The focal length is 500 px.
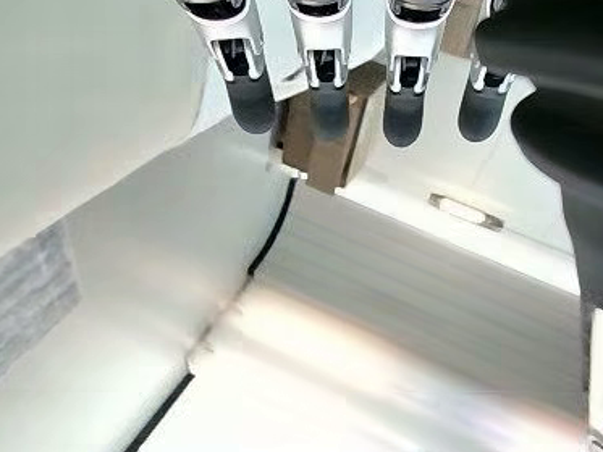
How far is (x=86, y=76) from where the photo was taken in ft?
1.535

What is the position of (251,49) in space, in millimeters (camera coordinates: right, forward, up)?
(-13, 142, 48)

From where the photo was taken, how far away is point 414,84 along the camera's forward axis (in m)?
0.155

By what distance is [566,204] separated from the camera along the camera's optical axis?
71mm

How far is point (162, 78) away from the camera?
56.5cm

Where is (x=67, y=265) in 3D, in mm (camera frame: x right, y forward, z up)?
(-559, 1295, -99)

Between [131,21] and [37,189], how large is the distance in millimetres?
174

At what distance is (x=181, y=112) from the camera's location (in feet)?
2.074

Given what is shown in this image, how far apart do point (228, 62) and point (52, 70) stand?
0.346m

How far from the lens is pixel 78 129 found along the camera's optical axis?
49.2 cm

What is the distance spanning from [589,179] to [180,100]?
1.972ft

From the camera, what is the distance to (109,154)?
0.553 m

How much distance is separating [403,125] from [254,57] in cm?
5.6

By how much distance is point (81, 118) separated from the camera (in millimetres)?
487

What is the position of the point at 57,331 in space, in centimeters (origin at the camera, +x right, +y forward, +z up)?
(-61.6, 136.8, -27.5)

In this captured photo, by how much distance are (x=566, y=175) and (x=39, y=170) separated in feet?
1.603

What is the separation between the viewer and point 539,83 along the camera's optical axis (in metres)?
0.067

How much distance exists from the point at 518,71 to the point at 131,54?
0.495 m
